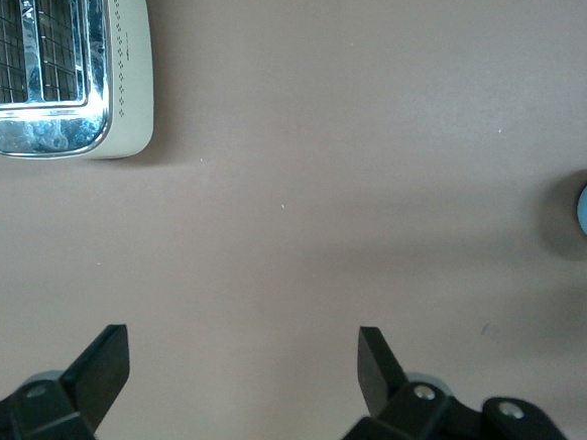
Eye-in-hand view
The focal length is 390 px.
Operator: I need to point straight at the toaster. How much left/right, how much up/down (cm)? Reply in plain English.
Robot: Needs 22 centimetres to the left and 23 centimetres up to point at the toaster.
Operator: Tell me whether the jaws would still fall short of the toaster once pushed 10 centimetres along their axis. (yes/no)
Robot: yes
